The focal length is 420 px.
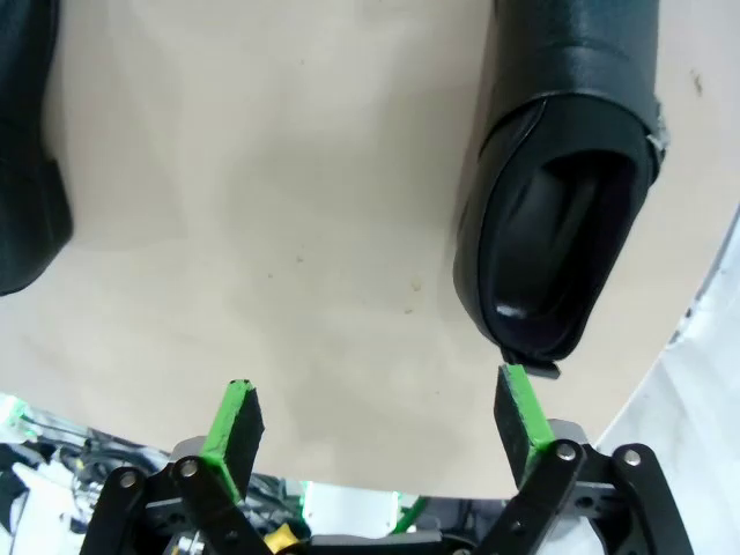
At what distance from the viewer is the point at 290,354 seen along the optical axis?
322 mm

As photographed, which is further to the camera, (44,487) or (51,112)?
(44,487)

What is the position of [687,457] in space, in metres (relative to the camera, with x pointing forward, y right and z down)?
(1.030, 1.044, 0.558)

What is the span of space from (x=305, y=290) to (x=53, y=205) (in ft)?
0.653

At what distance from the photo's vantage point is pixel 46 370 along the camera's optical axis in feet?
1.252

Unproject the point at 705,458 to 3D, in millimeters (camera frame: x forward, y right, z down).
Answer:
(948, 1058, 538)

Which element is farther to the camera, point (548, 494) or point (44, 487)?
point (44, 487)

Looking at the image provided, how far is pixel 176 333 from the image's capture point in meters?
0.321

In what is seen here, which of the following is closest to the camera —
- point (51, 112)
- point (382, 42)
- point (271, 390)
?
point (382, 42)

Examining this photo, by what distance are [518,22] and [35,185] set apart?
29.7 centimetres

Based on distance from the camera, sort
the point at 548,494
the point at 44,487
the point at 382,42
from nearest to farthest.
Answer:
the point at 548,494
the point at 382,42
the point at 44,487

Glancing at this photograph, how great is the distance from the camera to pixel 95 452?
70.8 centimetres

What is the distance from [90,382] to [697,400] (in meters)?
1.584

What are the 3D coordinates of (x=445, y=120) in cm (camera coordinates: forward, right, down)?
(21.5, 4.0, -9.1)

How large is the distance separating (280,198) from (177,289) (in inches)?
4.55

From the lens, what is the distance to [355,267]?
27.3 cm

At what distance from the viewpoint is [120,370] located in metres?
0.358

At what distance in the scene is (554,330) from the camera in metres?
0.191

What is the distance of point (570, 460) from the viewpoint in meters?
0.086

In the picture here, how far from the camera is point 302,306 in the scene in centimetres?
29.5

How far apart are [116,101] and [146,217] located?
0.084 metres

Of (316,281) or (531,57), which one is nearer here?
(531,57)

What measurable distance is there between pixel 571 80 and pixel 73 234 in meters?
0.340
